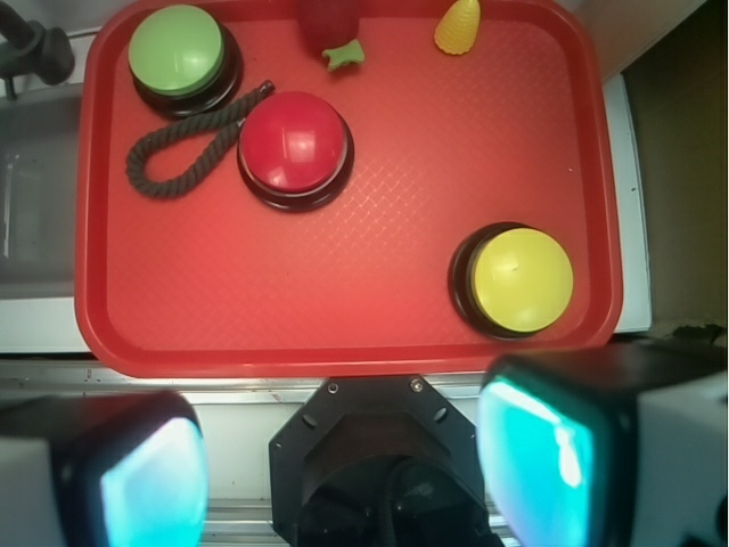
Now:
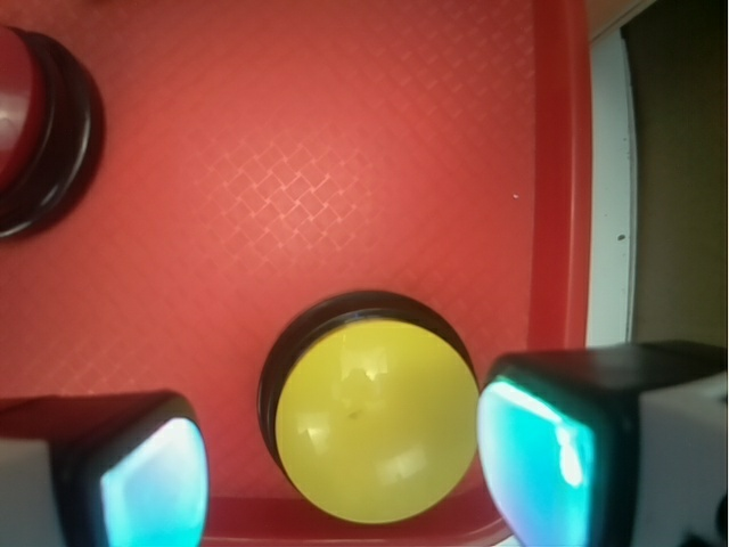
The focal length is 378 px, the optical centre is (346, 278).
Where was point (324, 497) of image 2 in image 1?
[499, 315]
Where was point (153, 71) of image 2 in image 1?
[374, 119]
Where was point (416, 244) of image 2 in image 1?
[520, 199]
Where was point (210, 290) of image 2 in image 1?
[415, 230]
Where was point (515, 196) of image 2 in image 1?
[570, 170]
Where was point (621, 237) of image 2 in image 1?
[633, 189]
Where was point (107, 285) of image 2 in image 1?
[361, 231]
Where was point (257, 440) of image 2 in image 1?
[446, 310]
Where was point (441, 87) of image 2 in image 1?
[523, 115]
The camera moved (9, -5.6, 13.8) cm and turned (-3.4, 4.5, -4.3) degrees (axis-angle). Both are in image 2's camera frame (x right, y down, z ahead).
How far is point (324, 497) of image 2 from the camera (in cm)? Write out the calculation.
Match in image 1: (499, 315)
Lens distortion: small
Without the rotation = (499, 315) rotated by (3.4, -4.5, 4.3) degrees = (463, 302)
Shift in y = 302 − 497 = -195 px
Pixels from centre = 302 − 278 = 24 px
Depth = (focal length × move down − pixels from centre × move ahead) ÷ shift = (378 × (-5.6) − 24 × 13.8) ÷ (-195) = (-2116.8 − 331.2) ÷ (-195) = -2448 ÷ (-195) = 12.6 cm
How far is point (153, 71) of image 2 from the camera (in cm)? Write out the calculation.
Match in image 1: (374, 119)
Lens distortion: too large to triangulate
Depth by eye ≈ 14.9 cm
